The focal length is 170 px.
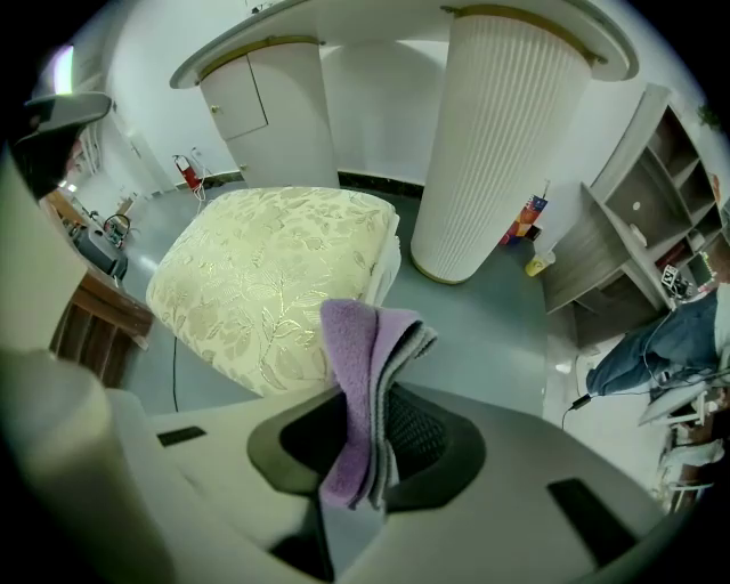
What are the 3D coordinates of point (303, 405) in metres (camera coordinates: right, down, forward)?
(-0.029, 0.049, 0.068)

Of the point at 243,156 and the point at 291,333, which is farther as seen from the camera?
the point at 243,156

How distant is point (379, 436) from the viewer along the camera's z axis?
81 mm

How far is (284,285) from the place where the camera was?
132mm

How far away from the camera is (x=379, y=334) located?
0.321 feet

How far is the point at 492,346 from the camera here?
49.9 cm

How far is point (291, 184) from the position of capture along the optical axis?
0.52m

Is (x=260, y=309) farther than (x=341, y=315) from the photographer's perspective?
Yes

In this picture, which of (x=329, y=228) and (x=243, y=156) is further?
(x=243, y=156)

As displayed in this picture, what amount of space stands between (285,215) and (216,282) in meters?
0.10

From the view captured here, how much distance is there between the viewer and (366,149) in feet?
2.33

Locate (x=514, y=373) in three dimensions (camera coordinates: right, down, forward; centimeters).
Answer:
(50.2, 26.1, 44.8)

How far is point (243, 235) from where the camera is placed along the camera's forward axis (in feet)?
0.53

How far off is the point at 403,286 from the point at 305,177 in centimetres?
53.4

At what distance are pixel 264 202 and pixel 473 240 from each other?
18.67 inches

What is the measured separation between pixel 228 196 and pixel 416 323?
33.7 cm

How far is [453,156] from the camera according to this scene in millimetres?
281

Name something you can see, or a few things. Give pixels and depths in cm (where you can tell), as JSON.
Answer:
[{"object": "tall white ribbed pillar", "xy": [502, 149]}, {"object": "cloth", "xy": [363, 388], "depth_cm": 8.6}]
